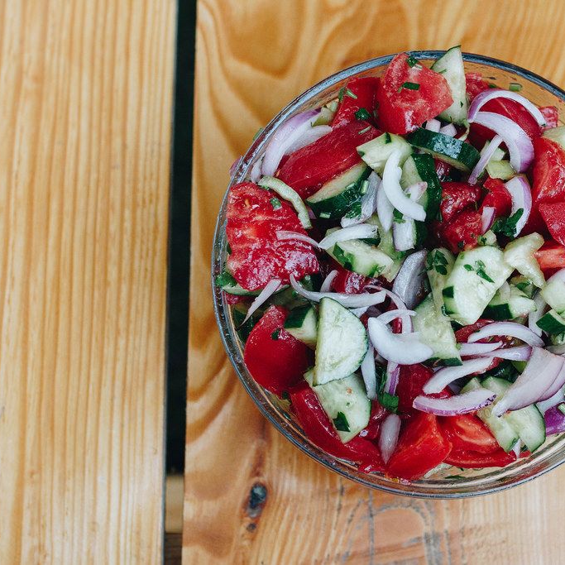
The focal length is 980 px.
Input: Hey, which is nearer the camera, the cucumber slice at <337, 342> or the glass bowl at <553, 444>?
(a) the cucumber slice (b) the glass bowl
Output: a
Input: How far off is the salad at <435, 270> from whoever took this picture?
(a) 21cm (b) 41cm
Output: b
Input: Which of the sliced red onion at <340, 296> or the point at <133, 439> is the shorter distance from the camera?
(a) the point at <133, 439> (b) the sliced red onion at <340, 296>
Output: b
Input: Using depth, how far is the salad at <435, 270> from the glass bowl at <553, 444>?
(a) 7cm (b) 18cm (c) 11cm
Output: c
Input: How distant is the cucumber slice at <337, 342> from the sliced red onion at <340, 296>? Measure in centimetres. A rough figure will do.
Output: 2cm.
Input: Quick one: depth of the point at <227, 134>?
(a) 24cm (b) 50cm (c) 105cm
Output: b
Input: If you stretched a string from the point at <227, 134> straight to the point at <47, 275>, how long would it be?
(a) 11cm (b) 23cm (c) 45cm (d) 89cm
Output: a
